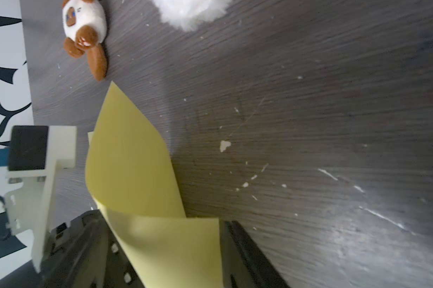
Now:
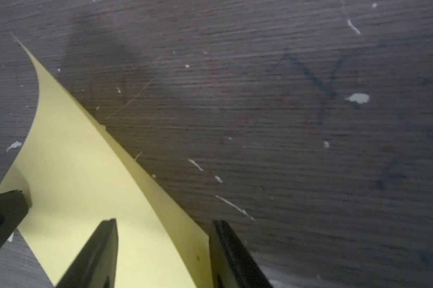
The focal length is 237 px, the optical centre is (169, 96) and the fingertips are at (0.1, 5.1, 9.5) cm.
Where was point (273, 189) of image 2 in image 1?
out of view
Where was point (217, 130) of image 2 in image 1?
[348, 137]
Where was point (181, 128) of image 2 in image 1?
[305, 139]
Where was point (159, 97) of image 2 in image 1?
[276, 111]
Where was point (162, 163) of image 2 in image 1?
[290, 173]
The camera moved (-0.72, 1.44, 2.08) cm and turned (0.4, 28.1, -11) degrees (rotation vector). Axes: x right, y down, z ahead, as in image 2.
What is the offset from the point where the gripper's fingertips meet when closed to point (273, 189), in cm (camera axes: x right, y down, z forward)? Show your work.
Match in image 1: out of view, so can't triangulate
Depth ≈ 11.3 cm
Right of the camera ≈ 5.0 cm
Down from the camera ≈ 4.1 cm
Offset = (right, down, depth) - fingertips = (5.0, 4.1, 11.3) - (0.1, 5.1, 9.5) = (4.9, -1.0, 1.8) cm
Between the fingers? no
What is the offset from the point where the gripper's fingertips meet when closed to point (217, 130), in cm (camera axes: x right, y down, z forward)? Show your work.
Match in image 1: (348, 137)
Lens distortion: small
Corrected for the turn = (348, 137) rotated by (-0.4, -28.1, 11) degrees = (199, 148)
Parallax in x = 199 - 217 = -18 px
Pixels from centre = 199 - 169 = 30 px
Depth = (focal length * move right - pixels from centre * move ahead) / parallax = (237 * (-0.72) - 30 * 2.08) / (-18) = (-170.64 - 62.4) / (-18) = -233.04 / (-18) = 12.9 cm
Right of the camera ≈ 2.6 cm
Down from the camera ≈ 1.7 cm
Offset = (right, down, depth) - fingertips = (2.6, 1.7, 12.9) - (0.1, 5.1, 9.5) = (2.5, -3.4, 3.4) cm
Between the fingers? no
